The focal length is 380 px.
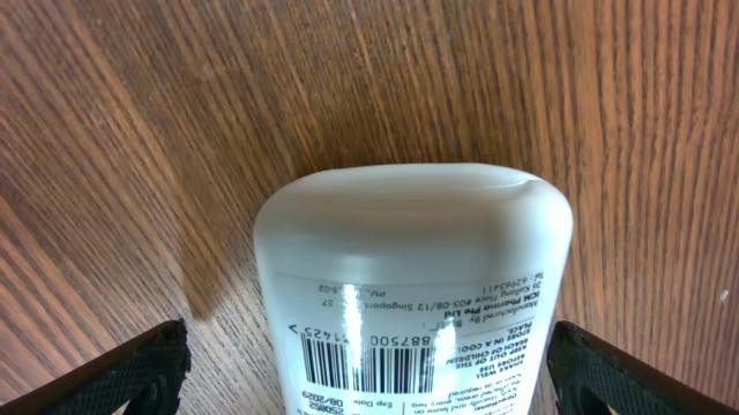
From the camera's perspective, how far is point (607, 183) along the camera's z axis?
0.093 metres

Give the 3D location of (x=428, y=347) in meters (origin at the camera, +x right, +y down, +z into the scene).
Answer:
(0.013, 0.030, 0.081)

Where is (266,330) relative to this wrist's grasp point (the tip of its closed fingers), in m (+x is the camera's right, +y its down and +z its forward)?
(-0.028, 0.001, 0.010)

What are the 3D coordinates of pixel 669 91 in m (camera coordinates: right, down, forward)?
(0.068, -0.027, 0.084)

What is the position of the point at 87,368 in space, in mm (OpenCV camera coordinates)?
(-52, 29, 68)

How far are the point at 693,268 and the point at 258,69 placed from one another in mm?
127

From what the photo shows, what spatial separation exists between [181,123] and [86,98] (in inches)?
0.75

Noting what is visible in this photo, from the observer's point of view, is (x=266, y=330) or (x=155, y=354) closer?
(x=155, y=354)

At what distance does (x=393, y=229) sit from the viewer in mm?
77

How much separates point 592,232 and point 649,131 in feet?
0.090

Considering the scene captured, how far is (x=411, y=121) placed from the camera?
82 mm

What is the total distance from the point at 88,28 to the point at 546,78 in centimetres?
9.3

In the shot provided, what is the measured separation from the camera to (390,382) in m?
0.083

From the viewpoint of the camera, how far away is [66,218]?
0.285 ft

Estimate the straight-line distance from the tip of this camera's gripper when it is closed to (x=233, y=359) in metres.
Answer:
0.043

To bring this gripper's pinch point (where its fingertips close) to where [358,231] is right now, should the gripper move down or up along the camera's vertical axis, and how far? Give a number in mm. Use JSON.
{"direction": "up", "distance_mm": 29}

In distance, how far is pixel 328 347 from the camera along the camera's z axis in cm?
8.3

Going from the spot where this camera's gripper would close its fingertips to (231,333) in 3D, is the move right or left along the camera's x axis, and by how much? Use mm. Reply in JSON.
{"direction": "left", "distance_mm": 38}

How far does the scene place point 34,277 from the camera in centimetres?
9.3

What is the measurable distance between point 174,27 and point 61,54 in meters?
0.023

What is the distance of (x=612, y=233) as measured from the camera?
0.324 ft

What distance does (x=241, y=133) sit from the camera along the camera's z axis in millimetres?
81

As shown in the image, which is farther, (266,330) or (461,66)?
(266,330)

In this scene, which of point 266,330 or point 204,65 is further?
point 266,330

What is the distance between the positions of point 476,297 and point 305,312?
3.7 centimetres
